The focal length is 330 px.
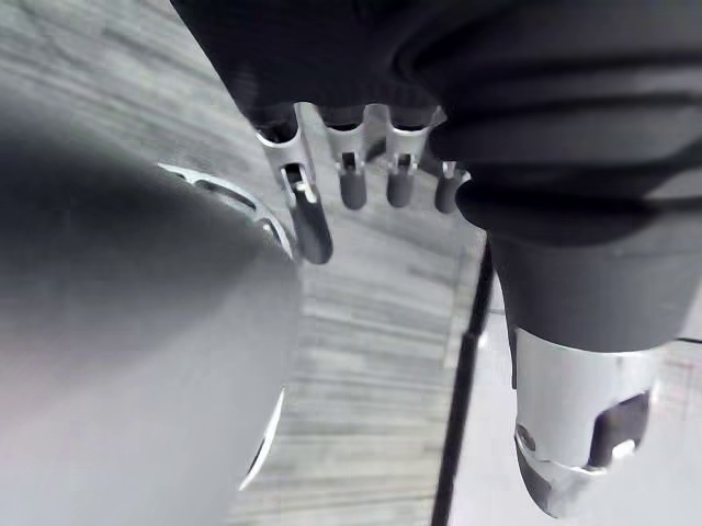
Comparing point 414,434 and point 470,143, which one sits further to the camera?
point 414,434

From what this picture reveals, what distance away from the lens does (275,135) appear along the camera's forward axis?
12.7 cm

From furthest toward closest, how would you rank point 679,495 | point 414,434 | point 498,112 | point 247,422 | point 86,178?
point 414,434
point 679,495
point 247,422
point 86,178
point 498,112

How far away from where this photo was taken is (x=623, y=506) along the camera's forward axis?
0.55 m

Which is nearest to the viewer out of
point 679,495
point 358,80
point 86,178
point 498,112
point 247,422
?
point 498,112

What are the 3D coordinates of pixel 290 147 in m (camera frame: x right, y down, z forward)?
(-0.029, -0.052, 0.134)

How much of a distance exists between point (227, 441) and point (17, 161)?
106 millimetres

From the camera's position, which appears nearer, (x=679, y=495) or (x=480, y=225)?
(x=480, y=225)

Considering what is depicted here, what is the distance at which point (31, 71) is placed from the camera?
466 mm

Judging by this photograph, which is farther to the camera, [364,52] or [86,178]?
[86,178]

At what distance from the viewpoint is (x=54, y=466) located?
81mm

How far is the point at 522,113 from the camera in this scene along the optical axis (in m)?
0.05

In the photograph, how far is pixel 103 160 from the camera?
10.8 cm

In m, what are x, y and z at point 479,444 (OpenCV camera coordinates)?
(0.295, 0.423, 0.820)

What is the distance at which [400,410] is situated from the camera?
32.02 inches

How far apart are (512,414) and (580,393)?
82.5 cm

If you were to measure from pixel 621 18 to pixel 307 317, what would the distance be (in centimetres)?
67.5

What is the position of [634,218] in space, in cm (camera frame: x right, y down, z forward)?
(3.6, -0.7, 4.3)

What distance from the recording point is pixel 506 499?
73.0 cm

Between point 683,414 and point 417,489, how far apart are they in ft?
1.96

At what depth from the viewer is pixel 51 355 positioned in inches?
3.17

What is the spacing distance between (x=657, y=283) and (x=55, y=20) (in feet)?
2.50

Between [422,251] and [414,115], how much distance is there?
0.71m
